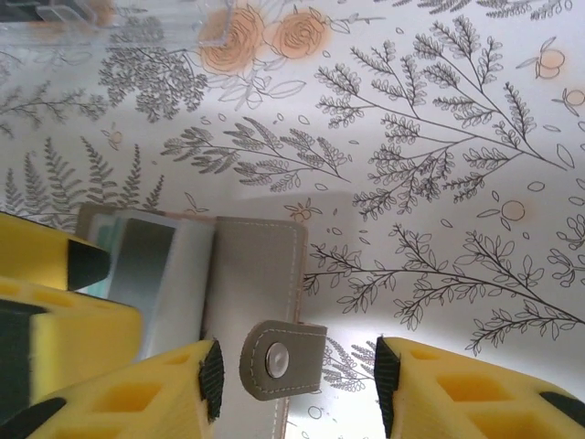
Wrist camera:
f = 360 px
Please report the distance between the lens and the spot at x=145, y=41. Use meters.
0.221 m

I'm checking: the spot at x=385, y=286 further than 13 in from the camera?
no

